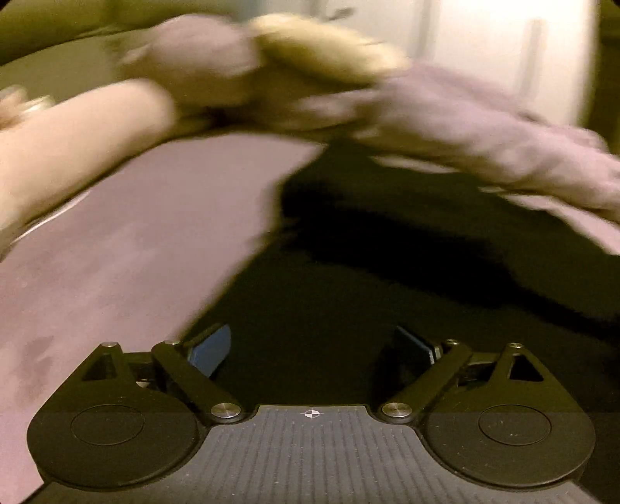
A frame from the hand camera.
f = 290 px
Need the camera-distance difference: pixel (422, 63) minus pixel (258, 242).
A: 1953 mm
B: 891 mm
C: 185 mm
D: 406 mm
=> D
Need the camera-distance difference: pixel (187, 154) minus pixel (433, 488).
A: 357 mm
B: 767 mm
C: 3545 mm
D: 1649 mm
=> A
Need the camera-distance difference: pixel (450, 81) minus pixel (326, 61).
A: 130 mm
B: 42 mm
C: 229 mm
D: 74 mm
=> C
Pixel (450, 81) and pixel (187, 154): distance?
A: 1471 mm
B: 3090 mm
C: 333 mm
D: 700 mm
=> D
Along the viewing direction, how far away is pixel (408, 136)?
A: 112 mm
B: 436 mm
C: 221 mm
=> B
What's the as-the-crow-flies distance from pixel (258, 242) to pixel (326, 61)?
A: 171 mm
B: 346 mm
C: 85 mm
D: 698 mm
=> B
